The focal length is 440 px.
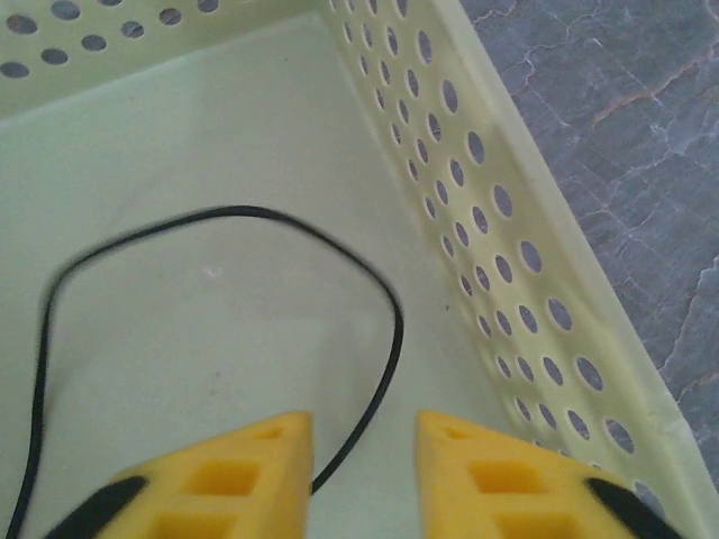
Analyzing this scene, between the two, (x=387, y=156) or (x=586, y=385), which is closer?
(x=586, y=385)

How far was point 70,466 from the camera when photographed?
15.4cm

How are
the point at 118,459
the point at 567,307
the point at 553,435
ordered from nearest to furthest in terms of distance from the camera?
the point at 567,307
the point at 553,435
the point at 118,459

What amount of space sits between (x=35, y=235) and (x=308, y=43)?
5.20 inches

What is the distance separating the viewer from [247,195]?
0.565 feet

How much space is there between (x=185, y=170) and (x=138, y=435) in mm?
101

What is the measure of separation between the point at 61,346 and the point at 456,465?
0.156 m

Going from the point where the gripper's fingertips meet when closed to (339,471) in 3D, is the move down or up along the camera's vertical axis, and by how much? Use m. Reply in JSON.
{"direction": "down", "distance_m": 0.038}

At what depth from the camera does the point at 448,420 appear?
0.085m

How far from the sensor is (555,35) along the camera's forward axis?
0.194 m

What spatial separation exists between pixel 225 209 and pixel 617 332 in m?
0.139

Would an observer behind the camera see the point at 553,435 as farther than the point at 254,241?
No

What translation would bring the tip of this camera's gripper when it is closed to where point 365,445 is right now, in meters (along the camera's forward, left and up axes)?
(0.065, 0.000, -0.030)

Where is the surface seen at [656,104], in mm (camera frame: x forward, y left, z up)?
(190, -128, 70)

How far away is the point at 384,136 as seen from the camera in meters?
0.170

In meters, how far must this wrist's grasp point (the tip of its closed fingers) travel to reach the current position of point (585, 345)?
0.051

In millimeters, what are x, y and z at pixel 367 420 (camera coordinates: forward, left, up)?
(160, -1, -56)

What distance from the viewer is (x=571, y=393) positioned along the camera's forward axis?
0.109 m

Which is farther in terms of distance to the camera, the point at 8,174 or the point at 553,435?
the point at 8,174

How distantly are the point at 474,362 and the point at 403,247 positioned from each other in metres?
0.051

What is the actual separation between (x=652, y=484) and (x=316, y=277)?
0.385ft

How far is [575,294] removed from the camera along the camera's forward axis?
0.092m

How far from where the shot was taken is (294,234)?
0.170 m

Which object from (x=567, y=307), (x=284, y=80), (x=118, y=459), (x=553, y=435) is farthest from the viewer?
(x=284, y=80)

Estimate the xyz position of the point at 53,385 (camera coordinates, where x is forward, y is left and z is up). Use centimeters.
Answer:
(15.8, 11.3, -4.4)

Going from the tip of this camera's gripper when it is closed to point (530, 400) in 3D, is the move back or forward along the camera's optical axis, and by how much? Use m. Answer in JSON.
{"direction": "forward", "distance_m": 0.041}

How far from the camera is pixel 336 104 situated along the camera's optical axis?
0.589 feet
